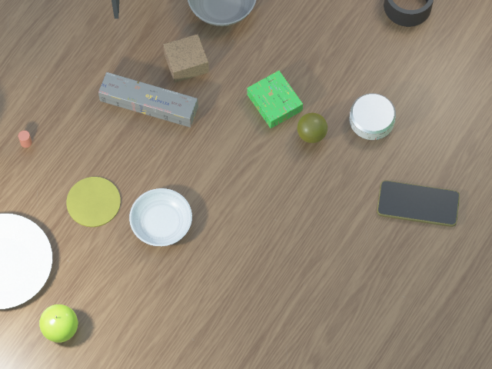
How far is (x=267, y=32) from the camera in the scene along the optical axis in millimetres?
2730

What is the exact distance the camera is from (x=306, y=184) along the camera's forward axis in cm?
260.0

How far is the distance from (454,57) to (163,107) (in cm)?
57.1

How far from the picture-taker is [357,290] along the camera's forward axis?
2.517 m

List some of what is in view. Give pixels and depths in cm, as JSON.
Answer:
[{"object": "bowl", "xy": [161, 217], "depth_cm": 256.9}, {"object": "can", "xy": [372, 116], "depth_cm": 261.8}]

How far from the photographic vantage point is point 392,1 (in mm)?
2702

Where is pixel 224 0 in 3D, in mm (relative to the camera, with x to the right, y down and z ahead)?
(-43, -360, 2754)

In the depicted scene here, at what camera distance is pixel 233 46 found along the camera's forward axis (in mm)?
2717

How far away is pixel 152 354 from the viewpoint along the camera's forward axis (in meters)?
2.469

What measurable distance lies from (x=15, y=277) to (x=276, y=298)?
46.8 cm

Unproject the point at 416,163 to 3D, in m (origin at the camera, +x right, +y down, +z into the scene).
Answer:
(0.316, -0.039, 2.618)

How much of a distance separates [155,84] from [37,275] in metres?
0.441

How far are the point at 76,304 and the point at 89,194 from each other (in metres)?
0.210

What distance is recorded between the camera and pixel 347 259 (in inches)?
100.02

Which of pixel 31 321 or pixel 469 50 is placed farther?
pixel 469 50

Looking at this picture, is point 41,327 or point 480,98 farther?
point 480,98

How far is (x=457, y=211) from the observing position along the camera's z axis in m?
2.571
